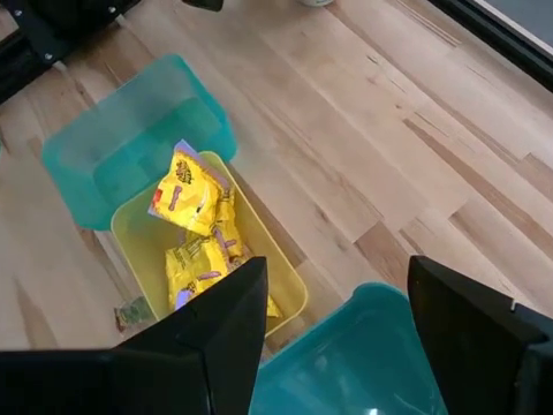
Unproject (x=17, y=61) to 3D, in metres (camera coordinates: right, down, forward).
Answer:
(-0.357, -0.202, 0.544)

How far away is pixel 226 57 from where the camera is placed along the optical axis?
0.494m

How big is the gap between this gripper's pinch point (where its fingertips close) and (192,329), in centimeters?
5.4

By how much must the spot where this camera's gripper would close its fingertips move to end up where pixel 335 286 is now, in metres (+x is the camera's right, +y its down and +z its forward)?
(0.041, 0.062, 0.269)

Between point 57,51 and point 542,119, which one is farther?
point 57,51

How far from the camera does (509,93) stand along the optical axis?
39.2cm

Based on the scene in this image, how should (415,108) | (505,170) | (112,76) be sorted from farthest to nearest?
(112,76)
(415,108)
(505,170)

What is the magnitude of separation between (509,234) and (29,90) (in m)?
0.641

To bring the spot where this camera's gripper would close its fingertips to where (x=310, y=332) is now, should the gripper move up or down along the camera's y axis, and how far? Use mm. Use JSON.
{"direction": "down", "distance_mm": 90}

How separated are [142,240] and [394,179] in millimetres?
275

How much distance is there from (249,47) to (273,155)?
16.0 centimetres

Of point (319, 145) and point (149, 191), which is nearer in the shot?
point (149, 191)

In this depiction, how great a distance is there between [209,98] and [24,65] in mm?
306

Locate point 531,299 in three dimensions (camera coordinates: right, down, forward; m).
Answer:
(0.240, 0.086, 0.330)

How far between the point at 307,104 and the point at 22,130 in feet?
1.278

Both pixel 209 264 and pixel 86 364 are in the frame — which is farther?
pixel 209 264

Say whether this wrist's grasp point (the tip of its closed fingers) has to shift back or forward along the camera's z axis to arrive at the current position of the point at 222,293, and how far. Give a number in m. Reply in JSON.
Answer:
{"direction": "back", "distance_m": 0.027}

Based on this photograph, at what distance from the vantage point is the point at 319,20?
47.9 centimetres

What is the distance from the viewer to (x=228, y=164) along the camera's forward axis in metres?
0.446

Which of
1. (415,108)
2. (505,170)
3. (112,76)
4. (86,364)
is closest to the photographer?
(86,364)

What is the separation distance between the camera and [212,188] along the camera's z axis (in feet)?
1.282

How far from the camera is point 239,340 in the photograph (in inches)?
3.01

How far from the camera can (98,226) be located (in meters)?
0.397

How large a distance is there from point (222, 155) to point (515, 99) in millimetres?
331

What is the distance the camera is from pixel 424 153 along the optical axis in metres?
0.395

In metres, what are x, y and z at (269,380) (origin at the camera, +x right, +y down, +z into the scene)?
(-0.007, 0.162, 0.349)

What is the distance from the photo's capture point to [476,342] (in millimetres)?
68
